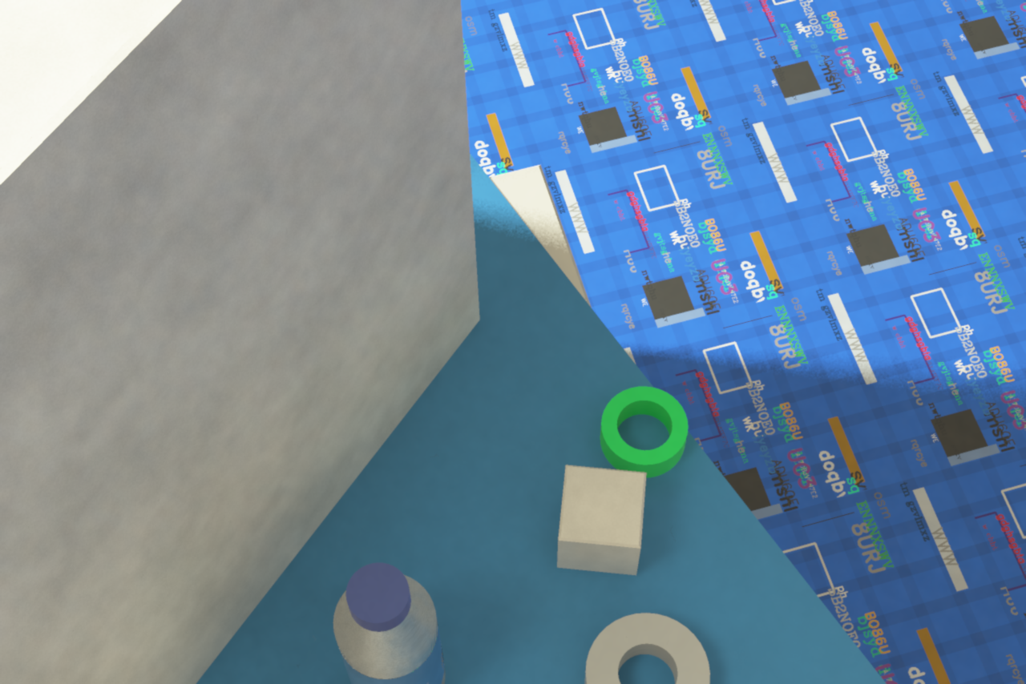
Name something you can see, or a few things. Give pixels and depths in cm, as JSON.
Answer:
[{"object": "bottle", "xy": [388, 629], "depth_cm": 76.2}]

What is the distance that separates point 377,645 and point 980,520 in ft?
3.740

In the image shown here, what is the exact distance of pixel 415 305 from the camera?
2.865 feet

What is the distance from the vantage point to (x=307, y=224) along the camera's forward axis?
2.307 feet

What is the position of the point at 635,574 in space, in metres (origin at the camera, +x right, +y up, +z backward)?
(0.069, -0.131, -0.903)

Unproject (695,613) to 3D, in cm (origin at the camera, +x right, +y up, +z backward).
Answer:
(10.2, -15.2, -89.4)

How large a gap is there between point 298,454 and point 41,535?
21.3 centimetres

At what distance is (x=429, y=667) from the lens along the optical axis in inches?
32.03

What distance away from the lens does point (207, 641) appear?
2.821ft

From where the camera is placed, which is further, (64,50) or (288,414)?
(288,414)

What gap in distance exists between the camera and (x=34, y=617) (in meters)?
0.669

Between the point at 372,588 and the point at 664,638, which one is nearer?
the point at 372,588

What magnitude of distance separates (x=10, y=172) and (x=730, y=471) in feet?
4.460

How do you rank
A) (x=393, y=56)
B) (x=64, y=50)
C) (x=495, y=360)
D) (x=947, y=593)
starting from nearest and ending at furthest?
1. (x=64, y=50)
2. (x=393, y=56)
3. (x=495, y=360)
4. (x=947, y=593)

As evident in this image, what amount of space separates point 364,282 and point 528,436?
0.194 metres

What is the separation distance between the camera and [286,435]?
31.80 inches

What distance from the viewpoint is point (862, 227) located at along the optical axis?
193.4 centimetres

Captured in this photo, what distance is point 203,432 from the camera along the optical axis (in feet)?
2.365
